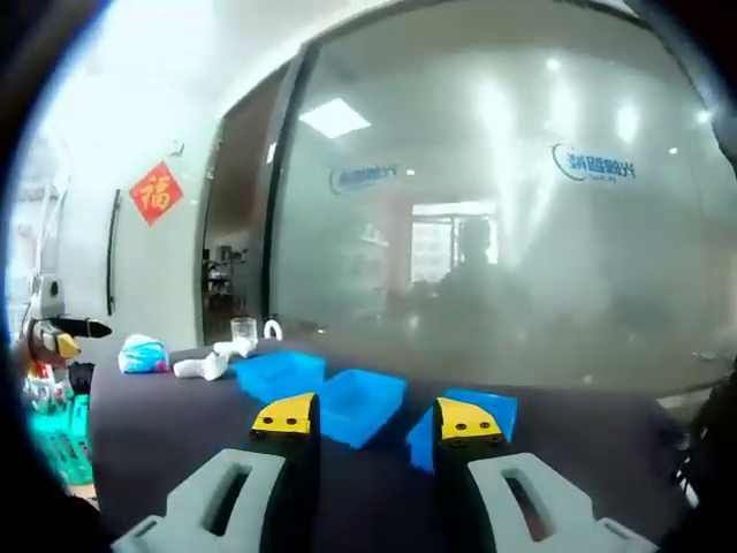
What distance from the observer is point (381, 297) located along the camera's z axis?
2.089 feet

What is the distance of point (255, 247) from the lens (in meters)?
0.883

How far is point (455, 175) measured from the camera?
509 millimetres

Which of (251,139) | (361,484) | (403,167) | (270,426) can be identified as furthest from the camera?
(251,139)

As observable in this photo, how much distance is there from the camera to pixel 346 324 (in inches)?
27.83

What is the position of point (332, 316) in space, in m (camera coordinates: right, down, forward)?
(-0.150, 0.099, 0.735)

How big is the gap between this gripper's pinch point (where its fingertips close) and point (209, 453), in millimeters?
294

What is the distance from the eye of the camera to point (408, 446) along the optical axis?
0.284 m

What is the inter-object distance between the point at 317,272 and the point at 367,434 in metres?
0.563

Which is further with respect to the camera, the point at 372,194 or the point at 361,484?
the point at 372,194

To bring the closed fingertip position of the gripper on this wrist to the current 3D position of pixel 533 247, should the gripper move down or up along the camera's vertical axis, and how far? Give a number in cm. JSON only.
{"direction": "up", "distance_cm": 13.3}

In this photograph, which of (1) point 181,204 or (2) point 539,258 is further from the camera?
(1) point 181,204

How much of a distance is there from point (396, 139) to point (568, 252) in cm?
52.1

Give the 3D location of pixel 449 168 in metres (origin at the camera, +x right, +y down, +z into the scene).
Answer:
(0.161, -0.271, 0.514)

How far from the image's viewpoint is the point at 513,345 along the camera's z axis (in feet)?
1.559

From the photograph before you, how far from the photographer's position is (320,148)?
0.746m

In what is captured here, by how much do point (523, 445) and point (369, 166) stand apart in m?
0.732

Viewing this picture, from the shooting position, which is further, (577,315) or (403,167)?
(403,167)

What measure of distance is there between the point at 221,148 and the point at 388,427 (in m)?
1.961

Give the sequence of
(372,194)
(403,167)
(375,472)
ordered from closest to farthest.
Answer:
(375,472), (403,167), (372,194)

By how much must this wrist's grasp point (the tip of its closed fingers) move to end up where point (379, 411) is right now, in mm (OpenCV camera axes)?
(-14, 129, 190)

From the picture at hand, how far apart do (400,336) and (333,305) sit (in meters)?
0.235

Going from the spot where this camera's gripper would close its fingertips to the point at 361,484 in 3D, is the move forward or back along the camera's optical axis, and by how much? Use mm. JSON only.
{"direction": "forward", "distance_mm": 79}

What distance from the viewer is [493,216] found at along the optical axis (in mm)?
478

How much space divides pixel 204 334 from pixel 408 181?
174.4 centimetres

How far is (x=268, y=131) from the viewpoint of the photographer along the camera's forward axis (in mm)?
867

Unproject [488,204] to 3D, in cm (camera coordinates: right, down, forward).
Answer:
(23.6, -17.4, 48.0)
